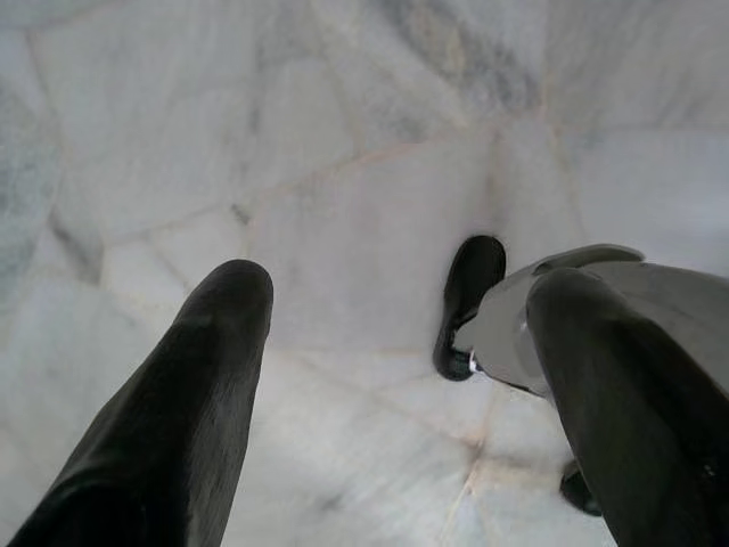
pixel (650, 97) depth from viewpoint (inches): 24.0
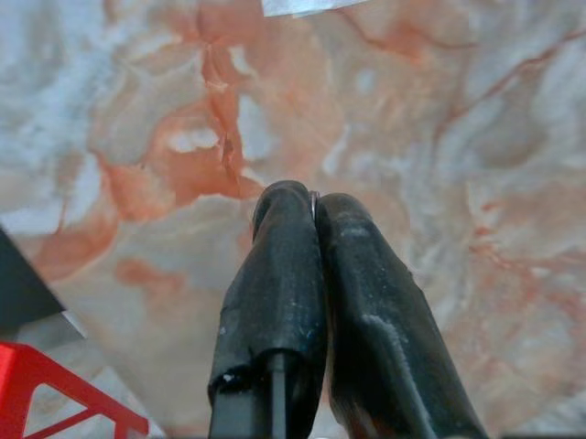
pixel (465, 32) depth from viewpoint (inches): 8.9
